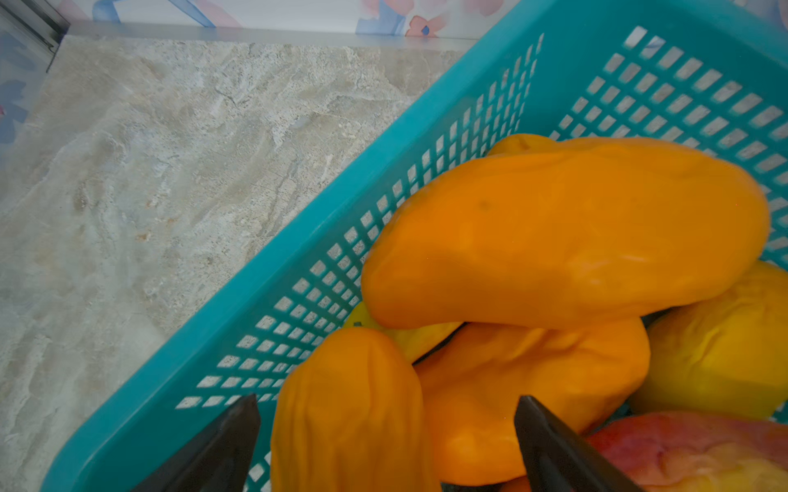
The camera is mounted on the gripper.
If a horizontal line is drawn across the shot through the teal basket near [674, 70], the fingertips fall below it.
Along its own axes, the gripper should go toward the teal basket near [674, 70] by 157 mm right and 102 mm up.
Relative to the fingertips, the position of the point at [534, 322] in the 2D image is higher.
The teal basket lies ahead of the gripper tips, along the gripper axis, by 114 mm.
